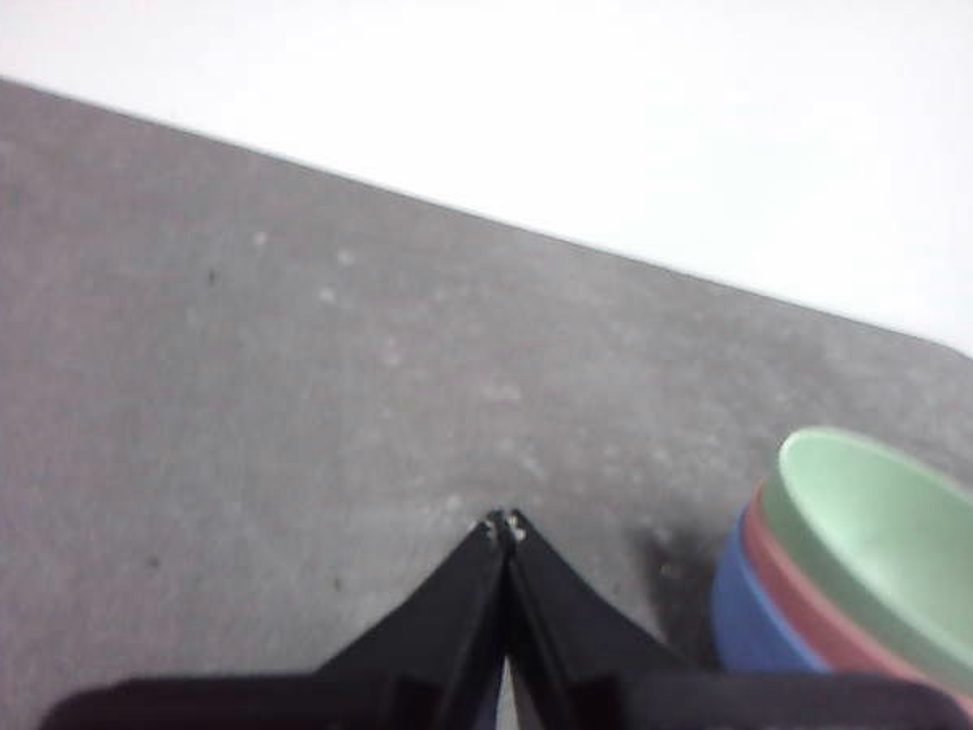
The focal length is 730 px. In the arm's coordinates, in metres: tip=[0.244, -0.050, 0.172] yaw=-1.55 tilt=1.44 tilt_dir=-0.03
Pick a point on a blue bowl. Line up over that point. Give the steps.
Blue bowl: pixel (755, 639)
Where the gripper would land: below the image
Gap right in the image ≈ 0.148 m
Gap up in the image ≈ 0.111 m
Image right, in the arm's axes = (cos(yaw), sin(yaw)) = (cos(-1.55), sin(-1.55)) = (0.021, -1.000)
Image up, in the arm's axes = (-sin(yaw), cos(yaw)) = (1.000, 0.021)
Move = gap right × image right + gap up × image up = 0.148 × (0.021, -1.000) + 0.111 × (1.000, 0.021) = (0.114, -0.146) m
New position = tip + move = (0.244, -0.050) + (0.114, -0.146) = (0.358, -0.196) m
Length of the move = √(0.114² + (-0.146)²) = 0.185 m
Already lined up (within 0.02 m)? 0.185 ≥ 0.02, so no
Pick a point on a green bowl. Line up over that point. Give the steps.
Green bowl: pixel (894, 542)
Where the gripper would land: below the image
Gap right in the image ≈ 0.247 m
Gap up in the image ≈ 0.191 m
Image right, in the arm's axes = (cos(yaw), sin(yaw)) = (cos(-1.55), sin(-1.55)) = (0.021, -1.000)
Image up, in the arm's axes = (-sin(yaw), cos(yaw)) = (1.000, 0.021)
Move = gap right × image right + gap up × image up = 0.247 × (0.021, -1.000) + 0.191 × (1.000, 0.021) = (0.196, -0.243) m
New position = tip + move = (0.244, -0.050) + (0.196, -0.243) = (0.440, -0.293) m
Length of the move = √(0.196² + (-0.243)²) = 0.312 m
Already lined up (within 0.02 m)? 0.312 ≥ 0.02, so no
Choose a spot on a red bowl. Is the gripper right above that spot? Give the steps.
Red bowl: pixel (840, 642)
Where the gripper would land: below the image
Gap right in the image ≈ 0.158 m
Gap up in the image ≈ 0.087 m
Image right, in the arm's axes = (cos(yaw), sin(yaw)) = (cos(-1.55), sin(-1.55)) = (0.021, -1.000)
Image up, in the arm's axes = (-sin(yaw), cos(yaw)) = (1.000, 0.021)
Move = gap right × image right + gap up × image up = 0.158 × (0.021, -1.000) + 0.087 × (1.000, 0.021) = (0.090, -0.156) m
New position = tip + move = (0.244, -0.050) + (0.090, -0.156) = (0.334, -0.206) m
Length of the move = √(0.090² + (-0.156)²) = 0.180 m
Lined up (within 0.02 m)? 0.180 ≥ 0.02, so no
